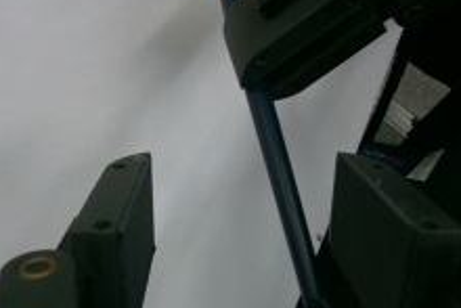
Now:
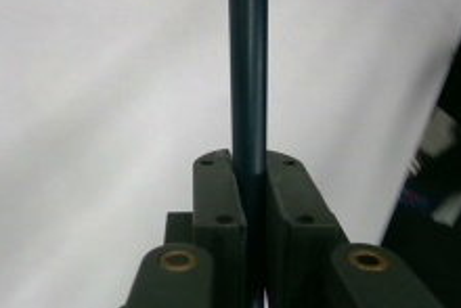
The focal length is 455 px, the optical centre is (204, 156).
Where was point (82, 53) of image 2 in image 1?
out of view
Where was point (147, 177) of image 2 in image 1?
[75, 154]
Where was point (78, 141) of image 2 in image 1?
out of view
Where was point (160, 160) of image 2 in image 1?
[88, 137]
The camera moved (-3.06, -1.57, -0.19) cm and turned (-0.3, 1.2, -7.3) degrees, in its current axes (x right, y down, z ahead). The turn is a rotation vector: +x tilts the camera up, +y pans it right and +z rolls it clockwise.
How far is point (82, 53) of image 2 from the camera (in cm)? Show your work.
Same point in image 1: out of view, so can't triangulate
Depth ≈ 18.0 cm
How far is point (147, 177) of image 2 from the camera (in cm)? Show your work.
Same point in image 1: (75, 154)
Lens distortion: small
Corrected for the turn = (75, 154) rotated by (0.3, -1.2, 7.3) degrees = (66, 135)
Parallax in x = 66 - 147 = -81 px
Pixels from centre = 66 - 204 = -138 px
Depth = (focal length * move right - pixels from centre * move ahead) / parallax = (455 * (-3.06) - (-138) * (-0.19)) / (-81) = (-1392.3 - 26.22) / (-81) = -1418.52 / (-81) = 17.5 cm
